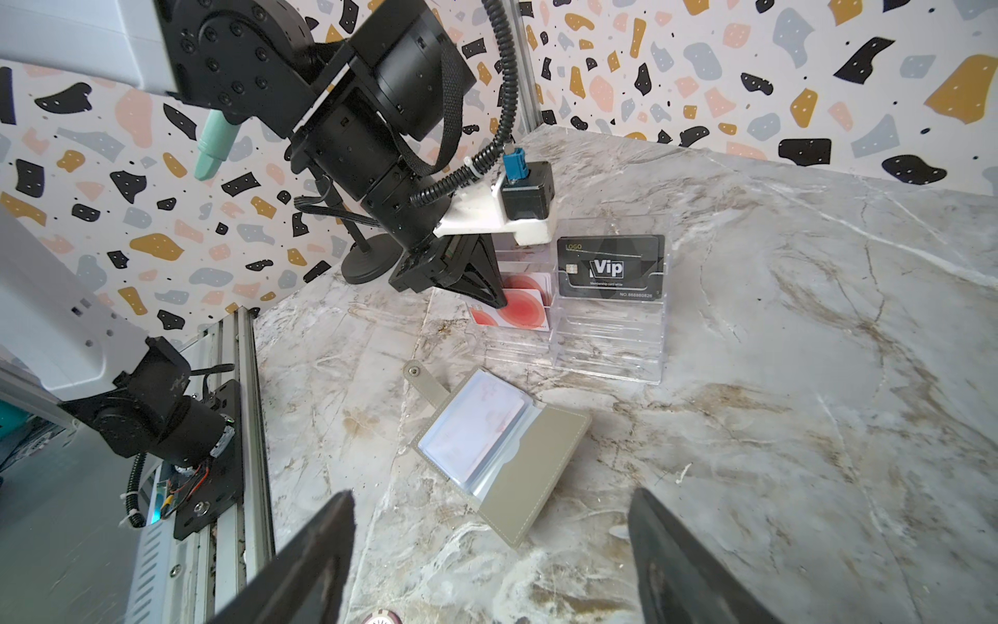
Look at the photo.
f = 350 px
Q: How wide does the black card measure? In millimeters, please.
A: 53 mm
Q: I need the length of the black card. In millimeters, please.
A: 90 mm
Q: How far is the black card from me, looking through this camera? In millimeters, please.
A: 317 mm
